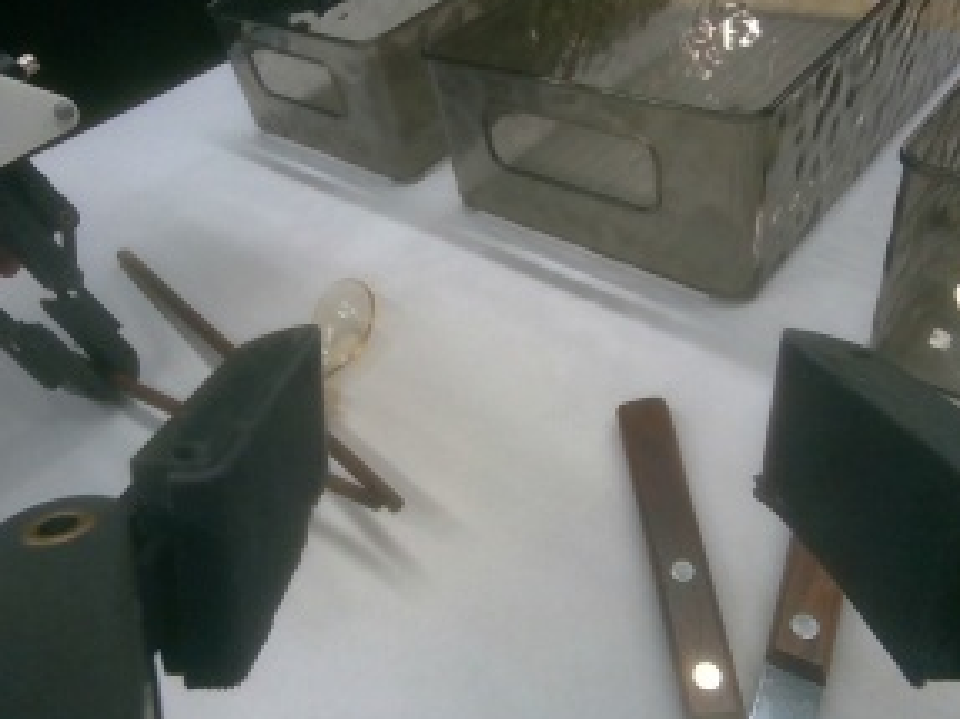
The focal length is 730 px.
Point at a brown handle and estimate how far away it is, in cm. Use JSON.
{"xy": [700, 650], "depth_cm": 17.2}
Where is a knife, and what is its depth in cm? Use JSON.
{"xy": [807, 600], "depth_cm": 17.4}
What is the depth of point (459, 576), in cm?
20.9
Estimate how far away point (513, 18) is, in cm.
33.7
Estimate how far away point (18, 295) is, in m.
0.371
